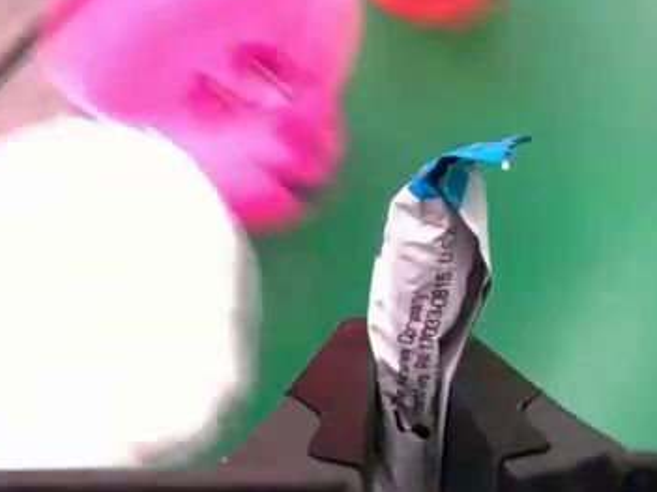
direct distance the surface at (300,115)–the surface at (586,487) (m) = 0.27
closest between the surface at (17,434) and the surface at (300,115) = surface at (17,434)
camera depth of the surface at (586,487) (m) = 0.05
